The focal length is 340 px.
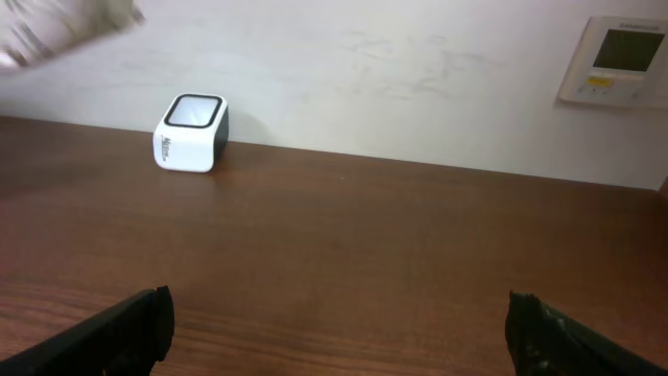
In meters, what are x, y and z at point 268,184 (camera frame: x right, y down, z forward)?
(-0.094, -0.004, 0.510)

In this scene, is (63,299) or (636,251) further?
(636,251)

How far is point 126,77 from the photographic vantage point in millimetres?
603

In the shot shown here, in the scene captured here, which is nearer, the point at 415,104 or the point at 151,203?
the point at 151,203

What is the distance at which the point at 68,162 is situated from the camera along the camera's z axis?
51.9cm

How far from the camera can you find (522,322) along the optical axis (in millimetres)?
86

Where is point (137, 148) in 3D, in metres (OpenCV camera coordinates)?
(-0.334, -0.065, 0.580)

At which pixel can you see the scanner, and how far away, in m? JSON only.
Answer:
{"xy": [193, 133], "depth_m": 0.502}

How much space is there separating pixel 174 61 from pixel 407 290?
0.531 meters

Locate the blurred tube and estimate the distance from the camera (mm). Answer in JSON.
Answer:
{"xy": [63, 26], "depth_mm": 212}

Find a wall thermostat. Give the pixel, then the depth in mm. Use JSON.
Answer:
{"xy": [623, 61], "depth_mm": 516}

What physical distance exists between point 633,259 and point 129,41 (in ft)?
2.672

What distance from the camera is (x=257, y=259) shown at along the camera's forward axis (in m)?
0.364

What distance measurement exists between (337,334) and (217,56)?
490mm

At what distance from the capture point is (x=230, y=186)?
497mm

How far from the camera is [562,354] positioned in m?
0.072

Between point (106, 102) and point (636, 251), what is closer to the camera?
point (636, 251)

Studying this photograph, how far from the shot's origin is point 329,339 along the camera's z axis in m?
0.285

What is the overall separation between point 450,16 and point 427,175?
0.828ft

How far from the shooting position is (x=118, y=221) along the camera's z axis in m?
0.400
